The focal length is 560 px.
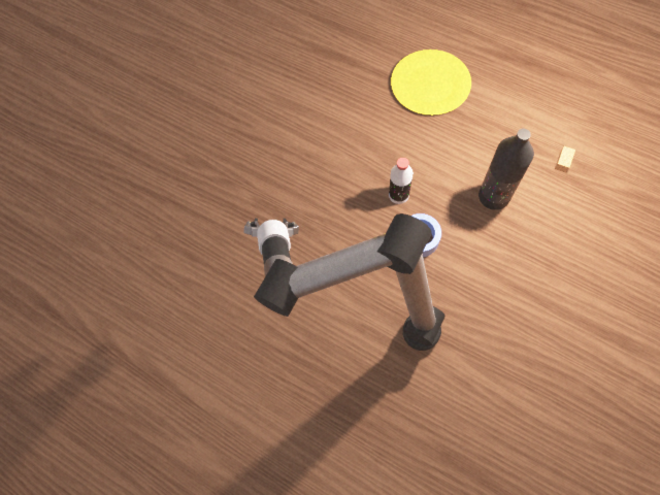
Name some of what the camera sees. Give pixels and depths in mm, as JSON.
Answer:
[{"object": "bottle", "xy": [400, 182], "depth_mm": 1445}, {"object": "plate", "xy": [431, 81], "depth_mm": 1703}, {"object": "box", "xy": [564, 159], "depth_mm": 1549}]

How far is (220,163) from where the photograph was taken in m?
1.65

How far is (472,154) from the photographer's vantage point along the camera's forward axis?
5.272 ft

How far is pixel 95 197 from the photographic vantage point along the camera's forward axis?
1.63 metres

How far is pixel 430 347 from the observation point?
1.38m

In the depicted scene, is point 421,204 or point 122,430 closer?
point 122,430

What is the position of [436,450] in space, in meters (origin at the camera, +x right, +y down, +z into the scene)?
(0.254, 0.482, 1.320)

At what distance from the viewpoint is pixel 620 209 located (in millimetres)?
1517

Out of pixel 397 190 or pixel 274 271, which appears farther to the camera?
pixel 397 190

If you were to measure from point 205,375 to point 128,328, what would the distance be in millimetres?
253

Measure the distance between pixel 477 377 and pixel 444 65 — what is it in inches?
37.40

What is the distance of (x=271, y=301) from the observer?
0.96 metres

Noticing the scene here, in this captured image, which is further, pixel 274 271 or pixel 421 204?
pixel 421 204

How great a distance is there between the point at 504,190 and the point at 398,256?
630mm

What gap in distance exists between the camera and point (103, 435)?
1.38m

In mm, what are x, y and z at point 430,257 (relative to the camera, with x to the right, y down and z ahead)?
(271, 26, 1499)

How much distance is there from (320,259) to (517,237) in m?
0.74

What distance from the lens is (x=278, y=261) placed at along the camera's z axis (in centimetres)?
99.5
